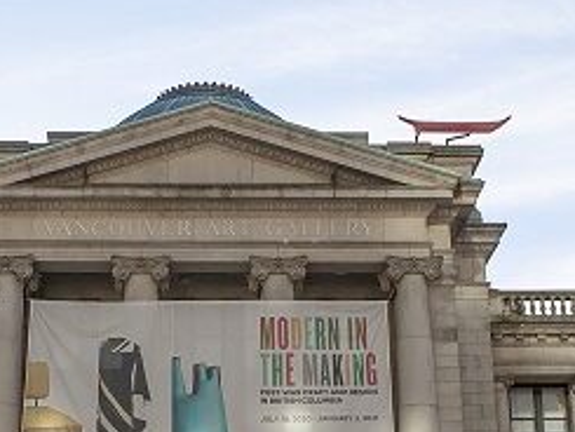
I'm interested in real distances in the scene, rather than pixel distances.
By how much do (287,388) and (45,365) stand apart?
6.61 m

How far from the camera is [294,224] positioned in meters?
37.8

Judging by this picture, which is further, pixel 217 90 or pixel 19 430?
pixel 217 90

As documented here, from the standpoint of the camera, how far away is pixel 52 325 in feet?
117

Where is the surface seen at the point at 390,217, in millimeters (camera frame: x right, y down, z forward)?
(2958, 48, 37943)

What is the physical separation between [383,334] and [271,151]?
253 inches

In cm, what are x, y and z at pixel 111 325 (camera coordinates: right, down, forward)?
(-483, 299, 3558)

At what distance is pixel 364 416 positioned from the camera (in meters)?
35.0

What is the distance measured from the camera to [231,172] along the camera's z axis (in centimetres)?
3827

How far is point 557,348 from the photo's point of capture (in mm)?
41210

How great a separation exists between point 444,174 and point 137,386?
10.6 metres

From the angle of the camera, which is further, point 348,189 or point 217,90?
point 217,90

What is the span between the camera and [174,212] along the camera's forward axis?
37.6 meters

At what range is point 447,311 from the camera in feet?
123

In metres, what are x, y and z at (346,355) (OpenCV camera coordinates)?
(1.59, 3.81, 35.59)

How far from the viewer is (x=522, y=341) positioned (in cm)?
4104

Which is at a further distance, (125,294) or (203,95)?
(203,95)

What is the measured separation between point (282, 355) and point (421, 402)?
399cm

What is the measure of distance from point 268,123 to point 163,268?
17.3ft

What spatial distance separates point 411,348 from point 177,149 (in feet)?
29.4

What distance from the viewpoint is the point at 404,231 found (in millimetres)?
37846
